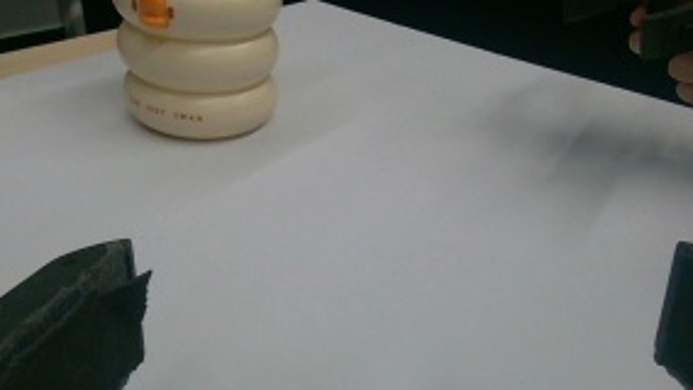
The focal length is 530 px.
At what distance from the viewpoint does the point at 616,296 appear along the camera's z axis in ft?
0.885

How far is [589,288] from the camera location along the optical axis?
27.2cm

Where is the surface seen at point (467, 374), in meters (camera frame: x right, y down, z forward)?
(0.050, 0.074, 0.215)

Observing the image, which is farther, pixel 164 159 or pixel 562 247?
pixel 164 159

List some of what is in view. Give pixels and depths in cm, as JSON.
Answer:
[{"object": "holder", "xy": [193, 45], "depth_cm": 31.3}]

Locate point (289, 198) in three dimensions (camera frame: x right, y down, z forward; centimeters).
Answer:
(-3.3, 0.2, 30.8)

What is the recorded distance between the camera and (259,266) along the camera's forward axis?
255 millimetres

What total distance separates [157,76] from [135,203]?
0.084 meters

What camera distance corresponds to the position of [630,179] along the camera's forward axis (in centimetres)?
38.3

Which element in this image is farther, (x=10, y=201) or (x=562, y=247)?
(x=562, y=247)

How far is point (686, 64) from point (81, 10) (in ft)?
5.846

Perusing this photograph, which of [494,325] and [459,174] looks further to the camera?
[459,174]

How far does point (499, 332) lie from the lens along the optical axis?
0.780ft

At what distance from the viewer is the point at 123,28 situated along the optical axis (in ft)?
1.071

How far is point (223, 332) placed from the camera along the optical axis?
0.716 ft

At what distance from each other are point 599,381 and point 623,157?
0.247 metres

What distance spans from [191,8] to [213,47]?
2.5 centimetres

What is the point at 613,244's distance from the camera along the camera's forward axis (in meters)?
0.310
